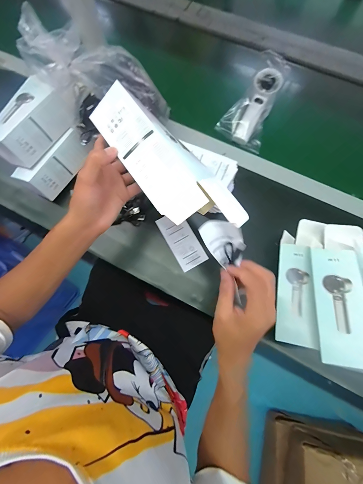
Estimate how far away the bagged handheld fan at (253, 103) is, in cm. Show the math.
Endpoints: (286, 62), (233, 142)
Physical size ≈ 20.8 cm
Size in pixels = √((286 − 233)² + (142 − 62)²) = 96 px
Focal length ≈ 220 px
Distance = focal length × physical size / size in pixels = 220 × 20.8 / 96 = 47.7 cm
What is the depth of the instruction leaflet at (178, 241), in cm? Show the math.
Endpoints: (164, 216), (194, 267)
Physical size ≈ 11.7 cm
Size in pixels = √((194 − 164)² + (267 − 216)²) = 59 px
Distance = focal length × physical size / size in pixels = 220 × 11.7 / 59 = 43.6 cm
